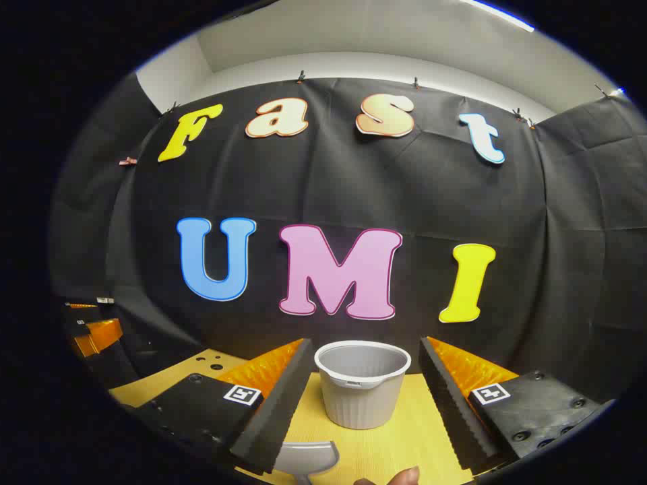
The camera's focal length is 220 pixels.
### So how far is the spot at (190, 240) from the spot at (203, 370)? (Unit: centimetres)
They're about 53.8 cm apart.

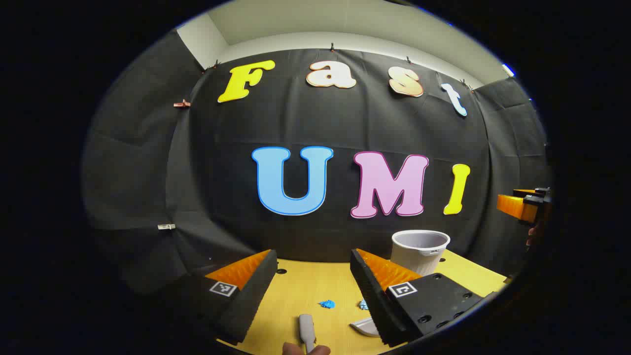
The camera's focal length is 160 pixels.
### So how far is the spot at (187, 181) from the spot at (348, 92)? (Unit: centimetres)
They're about 93.3 cm apart.

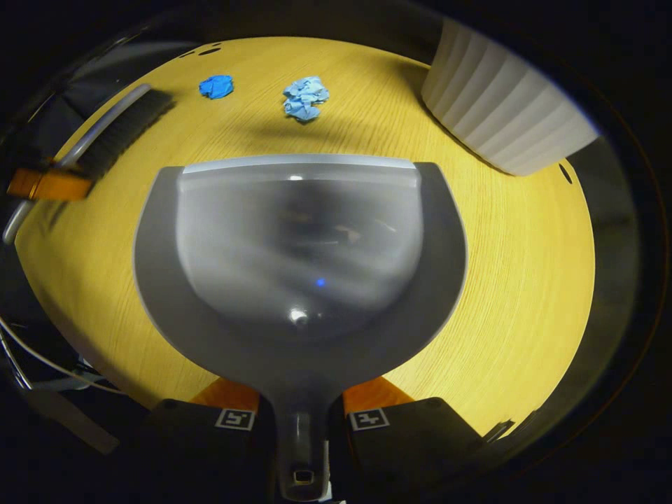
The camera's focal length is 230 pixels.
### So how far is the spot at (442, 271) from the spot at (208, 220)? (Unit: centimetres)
They're about 16.7 cm apart.

